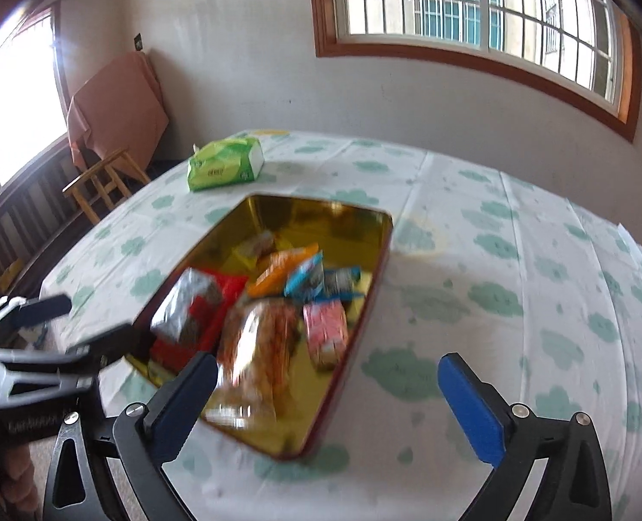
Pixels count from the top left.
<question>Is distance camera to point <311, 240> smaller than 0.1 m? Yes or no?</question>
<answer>no</answer>
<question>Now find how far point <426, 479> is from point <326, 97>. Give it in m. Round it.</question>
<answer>around 1.41 m</answer>
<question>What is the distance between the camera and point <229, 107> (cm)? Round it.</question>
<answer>around 146 cm</answer>
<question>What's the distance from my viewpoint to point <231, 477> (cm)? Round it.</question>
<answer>around 13 cm</answer>
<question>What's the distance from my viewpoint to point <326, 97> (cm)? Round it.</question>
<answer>around 115 cm</answer>
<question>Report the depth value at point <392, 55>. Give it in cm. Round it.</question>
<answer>around 86 cm</answer>
